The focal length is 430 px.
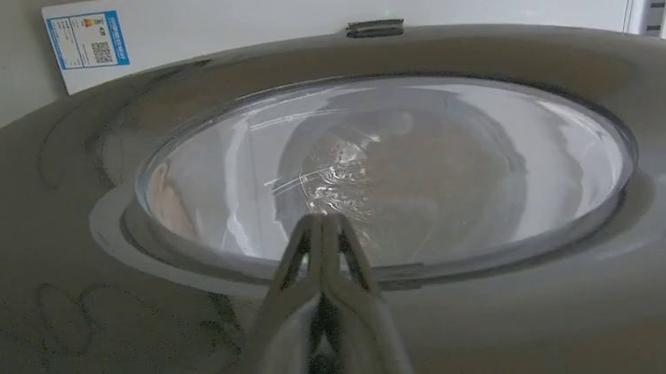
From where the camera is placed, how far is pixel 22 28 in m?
0.587

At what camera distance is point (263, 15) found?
0.583m

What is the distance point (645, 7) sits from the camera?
49.9cm

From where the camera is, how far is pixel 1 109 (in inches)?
21.58

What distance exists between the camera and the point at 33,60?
0.607 meters

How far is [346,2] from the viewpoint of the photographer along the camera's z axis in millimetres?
559
